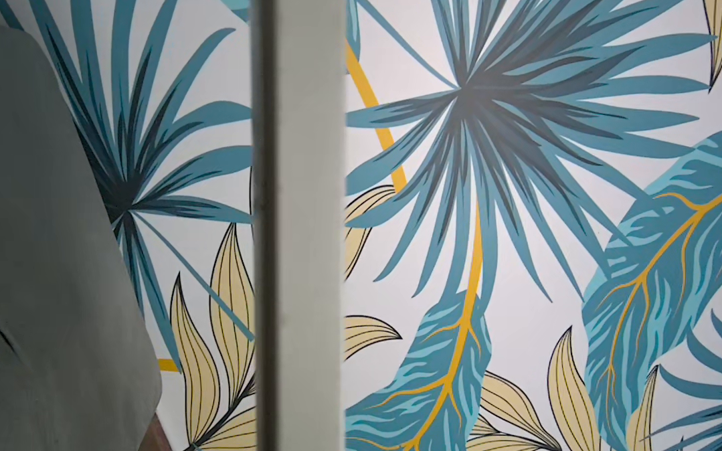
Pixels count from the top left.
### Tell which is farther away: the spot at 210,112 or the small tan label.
I can't answer that: there isn't a small tan label in the photo.

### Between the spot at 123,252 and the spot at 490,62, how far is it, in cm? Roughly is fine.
Straight-line distance, the spot at 490,62 to the spot at 123,252: 47 cm.

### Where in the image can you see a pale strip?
299,181

